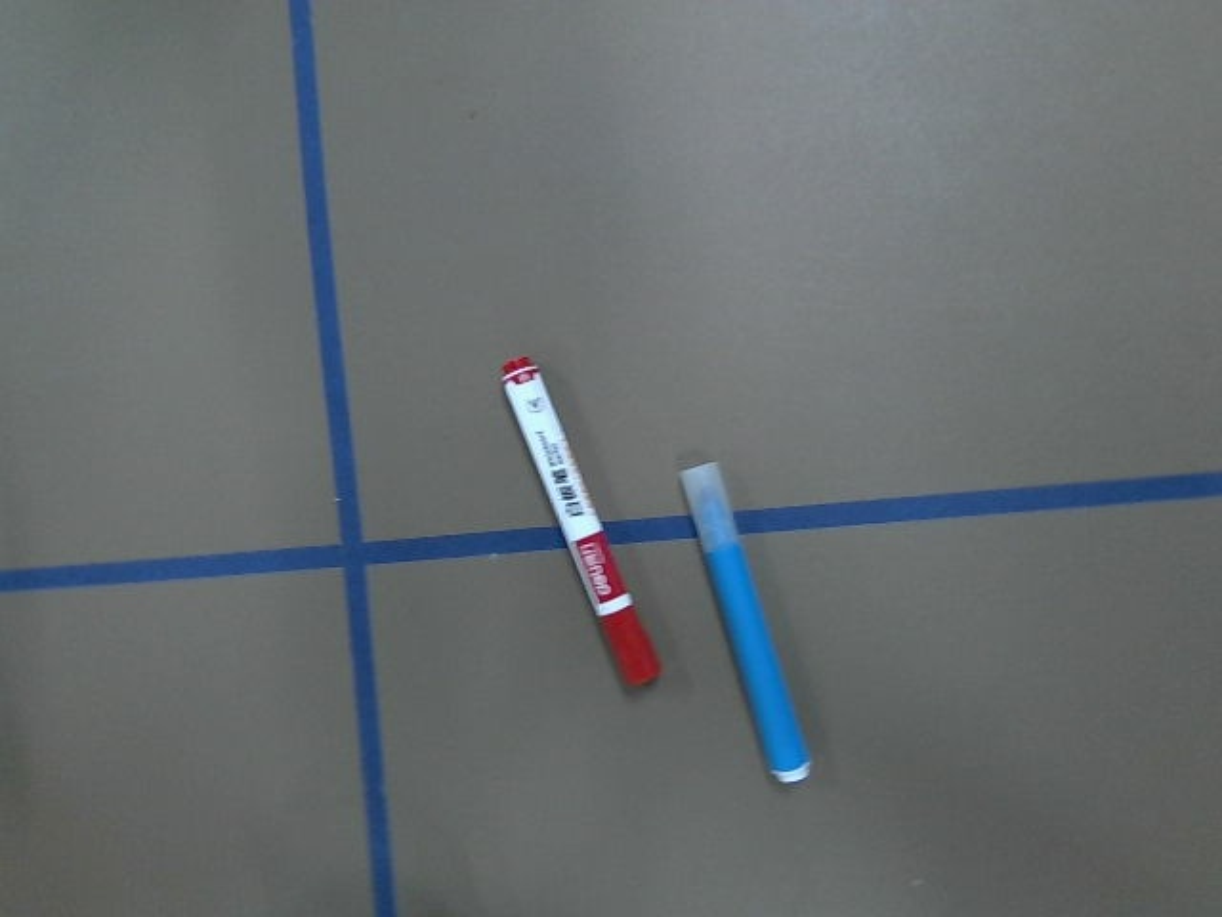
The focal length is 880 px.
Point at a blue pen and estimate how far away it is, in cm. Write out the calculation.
Position in the image: (778, 726)
Edges: (695, 467), (794, 780)
Size in the image = sqrt((794 - 695)^2 + (780 - 467)^2) = 328 px
Real size: about 13.1 cm
Distance from the camera = focal length * real size / size in the image = 880 * 13.1 / 328 = 35.1 cm
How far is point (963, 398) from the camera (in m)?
0.361
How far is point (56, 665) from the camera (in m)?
0.407
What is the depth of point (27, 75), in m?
0.413
